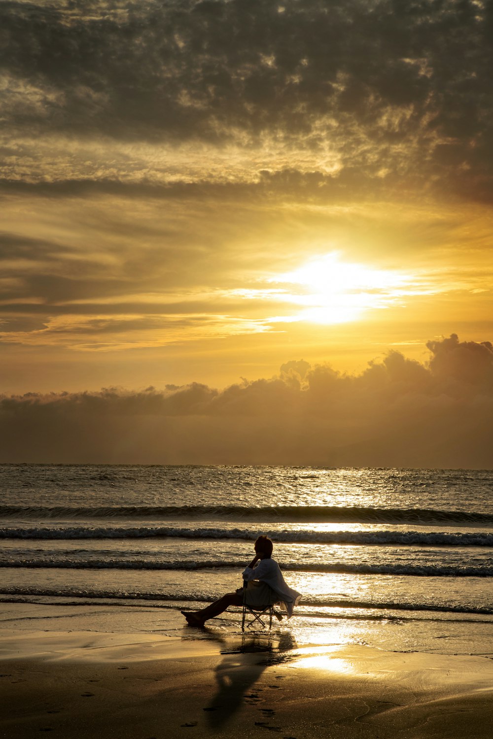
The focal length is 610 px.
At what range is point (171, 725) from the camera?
17.6ft

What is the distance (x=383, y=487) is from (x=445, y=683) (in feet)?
137

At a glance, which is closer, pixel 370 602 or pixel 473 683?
pixel 473 683

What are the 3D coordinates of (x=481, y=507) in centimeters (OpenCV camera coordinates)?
(1326, 781, 3469)

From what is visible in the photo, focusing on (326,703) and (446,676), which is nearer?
(326,703)

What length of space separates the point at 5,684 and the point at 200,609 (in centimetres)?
490

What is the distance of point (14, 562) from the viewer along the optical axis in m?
16.0

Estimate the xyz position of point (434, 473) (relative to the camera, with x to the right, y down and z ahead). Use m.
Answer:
(19.56, 10.84, 63.91)

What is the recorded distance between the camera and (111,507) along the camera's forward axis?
110 feet

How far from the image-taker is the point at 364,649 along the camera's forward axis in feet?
27.5

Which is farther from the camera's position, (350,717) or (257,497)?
(257,497)

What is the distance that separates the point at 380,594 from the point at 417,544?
421 inches

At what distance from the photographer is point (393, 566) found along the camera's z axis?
15.9m

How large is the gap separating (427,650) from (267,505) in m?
25.4

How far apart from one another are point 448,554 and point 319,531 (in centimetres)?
639

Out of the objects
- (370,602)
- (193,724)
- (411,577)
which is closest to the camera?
(193,724)

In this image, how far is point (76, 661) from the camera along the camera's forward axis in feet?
24.2

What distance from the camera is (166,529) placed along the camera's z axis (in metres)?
24.2

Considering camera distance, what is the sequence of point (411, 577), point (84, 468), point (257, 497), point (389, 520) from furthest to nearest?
1. point (84, 468)
2. point (257, 497)
3. point (389, 520)
4. point (411, 577)

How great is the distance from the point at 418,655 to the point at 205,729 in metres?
3.97

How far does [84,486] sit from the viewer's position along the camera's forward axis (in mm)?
42875

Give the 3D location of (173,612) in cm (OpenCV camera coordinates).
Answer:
(-128, 424, 1074)

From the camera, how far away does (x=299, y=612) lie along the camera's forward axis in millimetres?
11016
